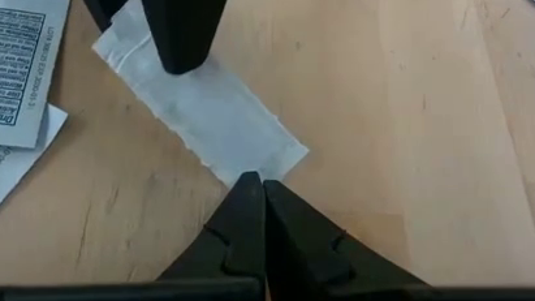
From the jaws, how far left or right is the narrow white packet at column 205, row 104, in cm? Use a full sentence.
The left/right displacement of the narrow white packet at column 205, row 104 relative to the tool tip is 1.6 centimetres to the left.
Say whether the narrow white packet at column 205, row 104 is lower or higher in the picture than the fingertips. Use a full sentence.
The narrow white packet at column 205, row 104 is higher in the picture.
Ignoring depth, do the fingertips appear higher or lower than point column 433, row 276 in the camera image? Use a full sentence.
The fingertips are higher in the camera image.
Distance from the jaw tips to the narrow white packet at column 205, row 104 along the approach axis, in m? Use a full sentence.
The axial distance from the jaws to the narrow white packet at column 205, row 104 is 0.013 metres.
